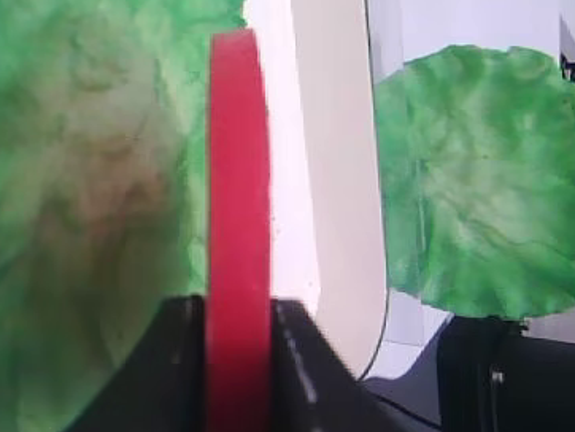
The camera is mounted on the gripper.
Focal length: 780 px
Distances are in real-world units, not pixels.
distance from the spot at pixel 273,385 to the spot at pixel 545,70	23.0 centimeters.
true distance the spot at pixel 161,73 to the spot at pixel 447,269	20.4 centimeters.
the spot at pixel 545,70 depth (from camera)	29.6 centimeters.
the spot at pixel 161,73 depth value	17.4 centimeters.
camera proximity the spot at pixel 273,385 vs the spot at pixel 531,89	The spot at pixel 273,385.
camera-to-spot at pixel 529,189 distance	31.9 centimeters.
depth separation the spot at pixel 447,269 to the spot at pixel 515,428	15.5 centimeters.
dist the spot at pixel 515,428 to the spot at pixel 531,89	26.9 centimeters.
